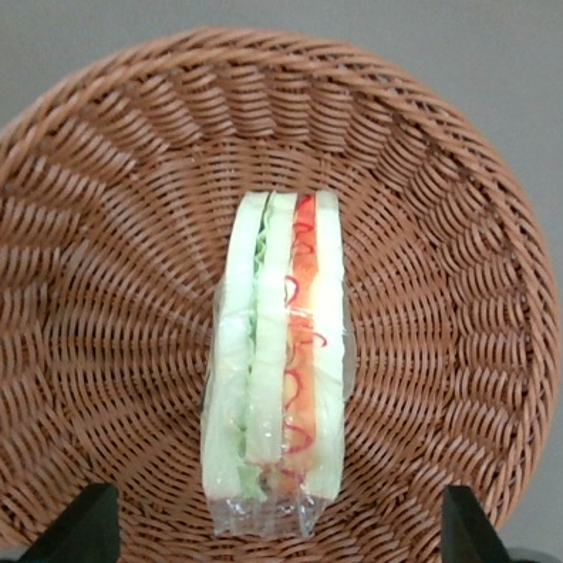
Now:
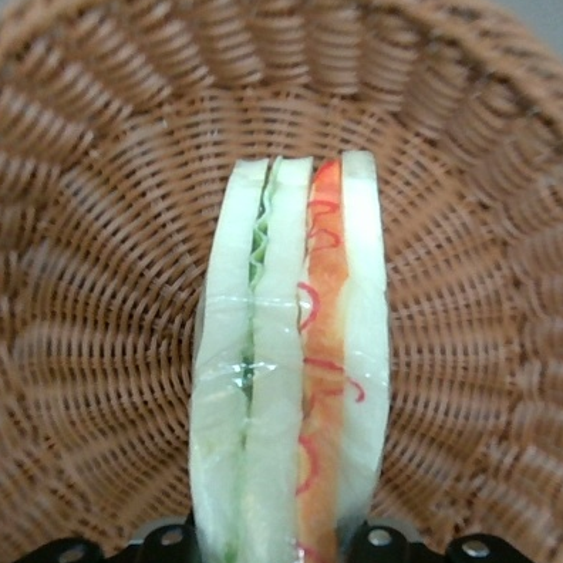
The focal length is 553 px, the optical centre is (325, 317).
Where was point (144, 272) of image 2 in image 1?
[165, 273]
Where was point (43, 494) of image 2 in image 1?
[56, 452]
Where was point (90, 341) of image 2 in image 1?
[112, 326]
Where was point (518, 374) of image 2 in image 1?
[452, 378]
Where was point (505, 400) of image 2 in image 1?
[441, 398]
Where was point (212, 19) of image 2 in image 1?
[241, 89]
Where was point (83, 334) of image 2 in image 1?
[107, 320]
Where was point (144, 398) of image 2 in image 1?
[152, 376]
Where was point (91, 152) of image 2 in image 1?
[132, 176]
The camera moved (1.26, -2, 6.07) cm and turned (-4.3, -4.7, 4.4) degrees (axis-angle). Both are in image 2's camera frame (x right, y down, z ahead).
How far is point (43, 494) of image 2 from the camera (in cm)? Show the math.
In image 1: (56, 452)
Lens distortion: small
Corrected for the turn = (56, 452) rotated by (4.3, 4.7, -4.4) degrees = (123, 422)
Parallax in x = 123 - 43 = 80 px
Pixels from centre = 123 - 325 = -202 px
Depth = (focal length * move right - pixels from centre * move ahead) / parallax = (553 * 1.26 - (-202) * 6.07) / 80 = (696.78 - (-1226.14)) / 80 = 1922.92 / 80 = 24.0 cm
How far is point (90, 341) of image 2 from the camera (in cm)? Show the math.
In image 1: (112, 326)
Lens distortion: small
Corrected for the turn = (112, 326) rotated by (4.3, 4.7, -4.4) degrees = (162, 299)
Parallax in x = 162 - 90 = 72 px
Pixels from centre = 162 - 325 = -163 px
Depth = (focal length * move right - pixels from centre * move ahead) / parallax = (553 * 1.26 - (-163) * 6.07) / 72 = (696.78 - (-989.41)) / 72 = 1686.19 / 72 = 23.4 cm
